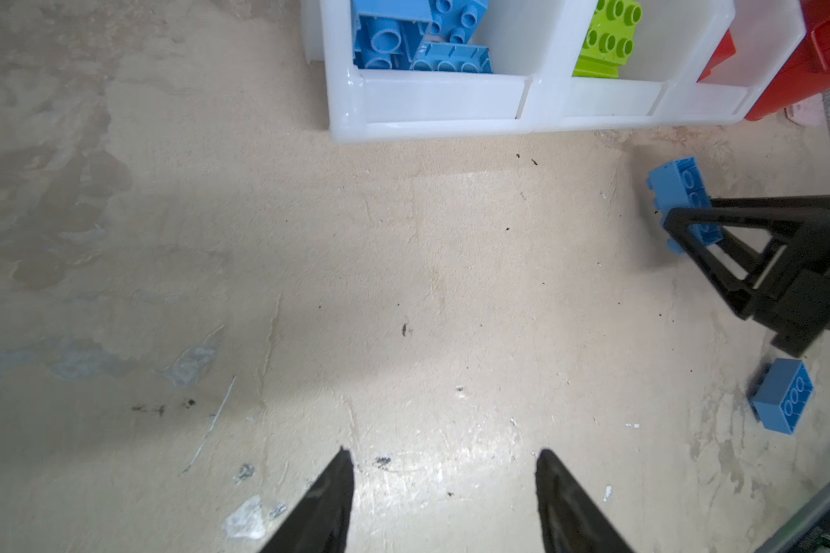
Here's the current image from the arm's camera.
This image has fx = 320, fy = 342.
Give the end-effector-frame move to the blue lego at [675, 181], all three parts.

right 18.5 centimetres / up 3.8 centimetres / forward 19.4 centimetres

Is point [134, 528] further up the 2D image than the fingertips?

no

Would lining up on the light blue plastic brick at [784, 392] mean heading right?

yes

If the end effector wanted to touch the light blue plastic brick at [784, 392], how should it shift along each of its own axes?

right 31.3 centimetres / down 13.0 centimetres / forward 15.5 centimetres

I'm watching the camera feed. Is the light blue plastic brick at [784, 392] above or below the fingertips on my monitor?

above

